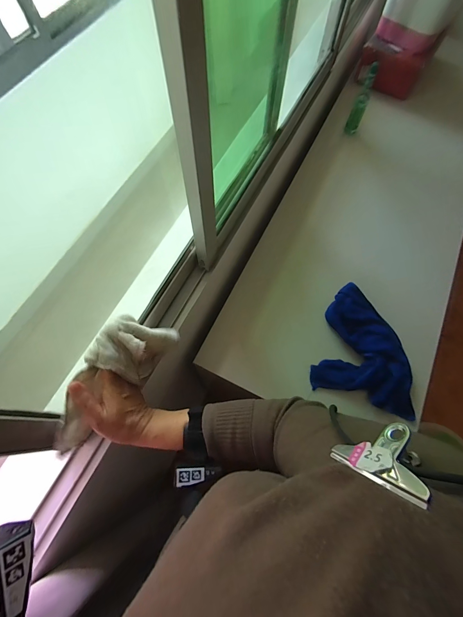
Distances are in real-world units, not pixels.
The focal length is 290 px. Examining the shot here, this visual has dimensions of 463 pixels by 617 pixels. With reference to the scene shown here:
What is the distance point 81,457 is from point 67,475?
0.107 feet

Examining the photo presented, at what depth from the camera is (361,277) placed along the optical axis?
707 mm

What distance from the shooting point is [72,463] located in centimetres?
48.0

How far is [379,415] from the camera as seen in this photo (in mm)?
615

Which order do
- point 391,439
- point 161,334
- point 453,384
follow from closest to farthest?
point 391,439
point 161,334
point 453,384

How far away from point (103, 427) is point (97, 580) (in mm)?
301

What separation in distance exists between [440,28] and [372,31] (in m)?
0.208

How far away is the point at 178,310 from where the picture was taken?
0.592 meters

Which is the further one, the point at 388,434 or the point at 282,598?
the point at 388,434

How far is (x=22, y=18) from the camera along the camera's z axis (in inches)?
38.13

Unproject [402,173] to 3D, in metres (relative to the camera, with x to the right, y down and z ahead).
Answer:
(0.474, -0.374, 0.802)

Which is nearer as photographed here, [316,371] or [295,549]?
[295,549]

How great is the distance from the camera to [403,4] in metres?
0.901

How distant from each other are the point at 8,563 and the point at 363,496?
0.291 metres

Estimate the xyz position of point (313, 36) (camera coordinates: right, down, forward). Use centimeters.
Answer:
(25.5, -84.6, 90.1)

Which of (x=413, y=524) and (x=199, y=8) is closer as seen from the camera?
(x=413, y=524)

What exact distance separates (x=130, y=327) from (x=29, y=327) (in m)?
1.375

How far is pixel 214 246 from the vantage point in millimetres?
563

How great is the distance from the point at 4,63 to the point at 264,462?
1.495 metres

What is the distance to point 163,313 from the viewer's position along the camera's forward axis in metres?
0.561

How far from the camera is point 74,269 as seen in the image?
62.06 inches

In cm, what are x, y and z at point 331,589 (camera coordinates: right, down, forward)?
(5.2, 14.6, 15.0)

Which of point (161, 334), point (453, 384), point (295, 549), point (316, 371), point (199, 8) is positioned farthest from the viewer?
point (453, 384)
